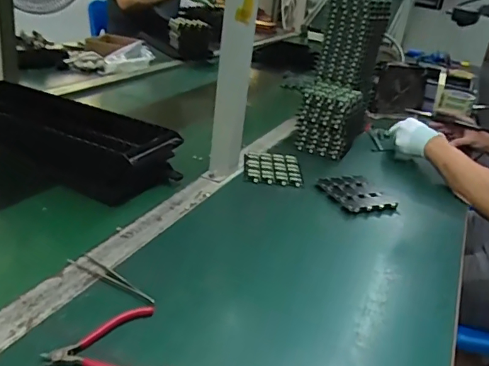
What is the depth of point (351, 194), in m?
0.833
